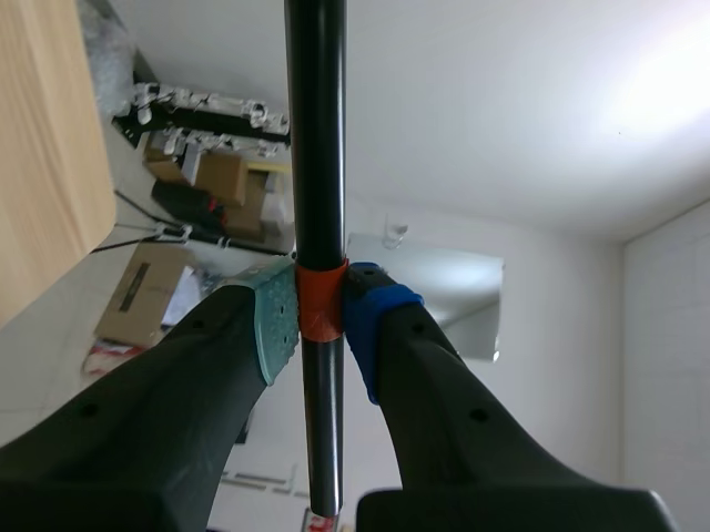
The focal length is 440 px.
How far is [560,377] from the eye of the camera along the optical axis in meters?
2.30

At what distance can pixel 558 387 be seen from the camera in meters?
2.29

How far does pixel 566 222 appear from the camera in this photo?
235.2cm

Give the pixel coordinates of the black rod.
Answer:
[316, 132]

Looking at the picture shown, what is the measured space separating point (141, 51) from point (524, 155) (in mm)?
1576

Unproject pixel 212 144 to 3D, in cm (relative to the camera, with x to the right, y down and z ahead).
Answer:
(-64.8, -51.7, 187.6)

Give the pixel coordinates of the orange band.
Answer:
(318, 309)

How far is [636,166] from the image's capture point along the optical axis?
1.78 meters

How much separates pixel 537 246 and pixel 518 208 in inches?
11.95

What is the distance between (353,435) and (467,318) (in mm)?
868

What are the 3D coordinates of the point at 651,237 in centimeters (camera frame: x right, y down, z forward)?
(150.7, -13.5, 223.2)

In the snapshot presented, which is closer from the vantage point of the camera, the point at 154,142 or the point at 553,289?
the point at 154,142

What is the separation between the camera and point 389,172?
2.19 meters

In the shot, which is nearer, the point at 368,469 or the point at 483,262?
the point at 368,469

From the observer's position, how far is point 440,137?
6.036ft

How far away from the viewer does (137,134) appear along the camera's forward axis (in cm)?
173.6

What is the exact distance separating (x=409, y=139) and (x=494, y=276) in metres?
0.98

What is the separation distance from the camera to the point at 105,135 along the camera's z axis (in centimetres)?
161.0
